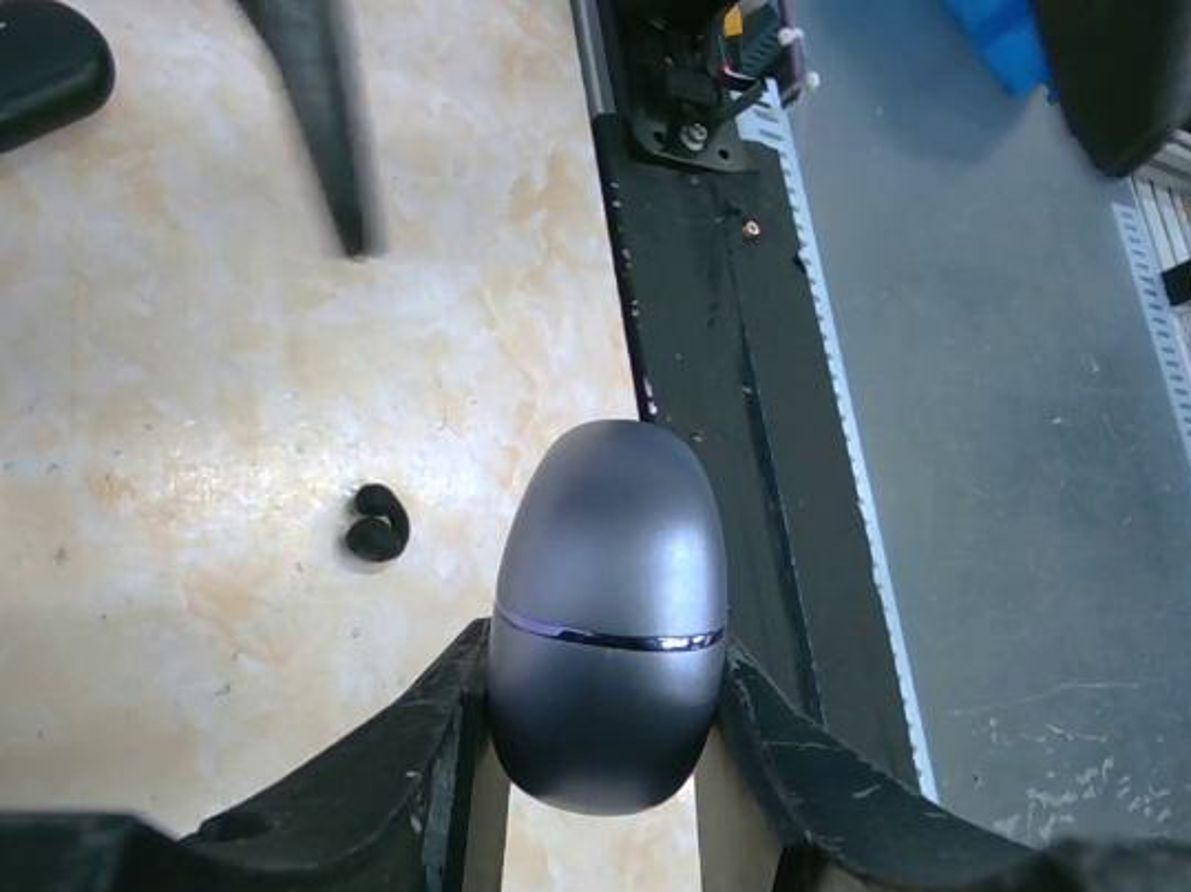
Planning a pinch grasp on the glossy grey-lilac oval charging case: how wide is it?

To fit around the glossy grey-lilac oval charging case, the fingers should spread 2.6 centimeters.

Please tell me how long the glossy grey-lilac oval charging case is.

The estimated length of the glossy grey-lilac oval charging case is 4.6 centimeters.

